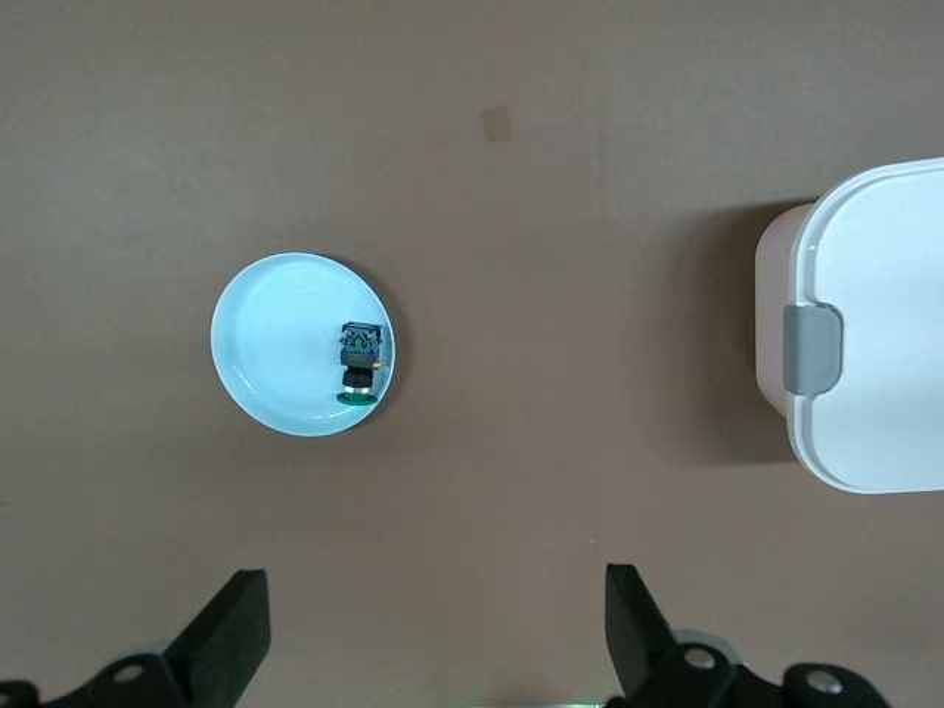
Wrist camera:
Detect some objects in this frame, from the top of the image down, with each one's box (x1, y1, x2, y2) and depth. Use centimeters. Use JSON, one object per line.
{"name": "white plastic container", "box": [755, 158, 944, 493], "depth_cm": 38.8}
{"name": "light blue plate", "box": [211, 254, 395, 437], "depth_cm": 57.7}
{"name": "small toy figure", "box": [336, 322, 382, 406], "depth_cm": 55.1}

